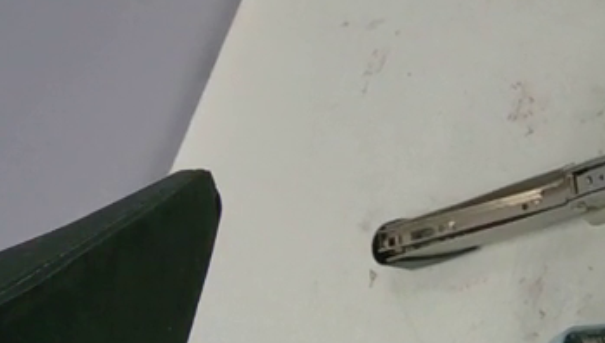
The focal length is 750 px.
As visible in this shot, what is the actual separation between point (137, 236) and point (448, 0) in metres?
0.439

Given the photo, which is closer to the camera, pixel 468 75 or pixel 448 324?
pixel 448 324

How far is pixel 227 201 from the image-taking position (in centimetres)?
65.3

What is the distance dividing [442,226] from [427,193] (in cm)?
5.1

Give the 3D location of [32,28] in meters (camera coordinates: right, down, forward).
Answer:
(-0.205, -0.112, 0.627)

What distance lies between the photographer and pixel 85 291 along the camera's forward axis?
10.8cm

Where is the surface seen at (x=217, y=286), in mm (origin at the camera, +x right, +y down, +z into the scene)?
(-63, 90, 633)

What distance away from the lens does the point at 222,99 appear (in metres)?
0.698

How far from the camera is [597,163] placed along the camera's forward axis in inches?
14.73

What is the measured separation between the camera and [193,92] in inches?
28.75

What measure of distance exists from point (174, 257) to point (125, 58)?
570 mm

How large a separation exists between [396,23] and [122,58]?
25.1 cm

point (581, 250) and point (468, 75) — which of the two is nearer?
point (581, 250)

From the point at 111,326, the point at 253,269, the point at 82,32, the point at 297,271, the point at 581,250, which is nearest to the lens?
the point at 111,326

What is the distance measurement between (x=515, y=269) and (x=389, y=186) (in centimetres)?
12.1

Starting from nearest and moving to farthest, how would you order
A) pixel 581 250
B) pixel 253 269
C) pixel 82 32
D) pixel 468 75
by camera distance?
pixel 581 250
pixel 468 75
pixel 253 269
pixel 82 32

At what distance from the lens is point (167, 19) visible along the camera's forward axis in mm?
692

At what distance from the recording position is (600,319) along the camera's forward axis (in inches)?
14.99

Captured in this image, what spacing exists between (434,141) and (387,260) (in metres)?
0.087

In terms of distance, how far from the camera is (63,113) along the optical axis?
663mm

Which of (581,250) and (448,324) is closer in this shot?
(581,250)

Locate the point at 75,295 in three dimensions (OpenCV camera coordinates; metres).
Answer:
(-0.028, 0.016, 0.105)

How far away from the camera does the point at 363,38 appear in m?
0.580
